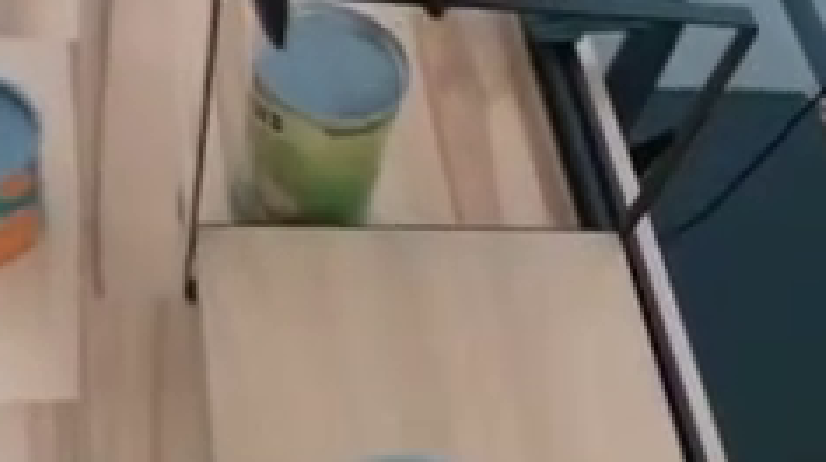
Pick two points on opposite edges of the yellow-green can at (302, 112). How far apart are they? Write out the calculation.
Physical size ≈ 6.1 cm
Opposite edges: (249, 107), (395, 123)
Apparent size = √((395 − 249)² + (123 − 107)²) = 147 px
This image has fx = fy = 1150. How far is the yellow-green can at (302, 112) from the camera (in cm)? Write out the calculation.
Distance from the camera = focal length × physical size / apparent size = 1150 × 6.1 / 147 = 47.7 cm
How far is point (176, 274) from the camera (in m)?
0.526
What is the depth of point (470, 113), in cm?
62.2
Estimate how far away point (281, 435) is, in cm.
44.7
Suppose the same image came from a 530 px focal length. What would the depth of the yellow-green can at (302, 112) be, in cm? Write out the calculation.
Distance from the camera = focal length × physical size / apparent size = 530 × 6.1 / 147 = 22.0 cm
